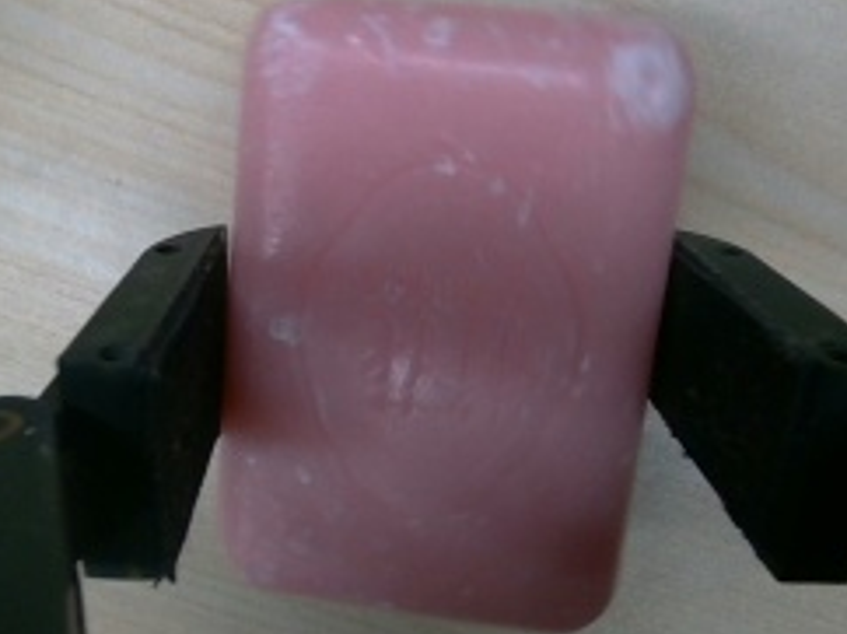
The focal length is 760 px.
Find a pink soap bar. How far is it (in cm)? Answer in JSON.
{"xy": [467, 134], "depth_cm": 7.9}
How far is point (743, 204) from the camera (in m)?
0.11
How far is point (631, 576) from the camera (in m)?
0.12
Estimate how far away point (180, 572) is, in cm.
12.9
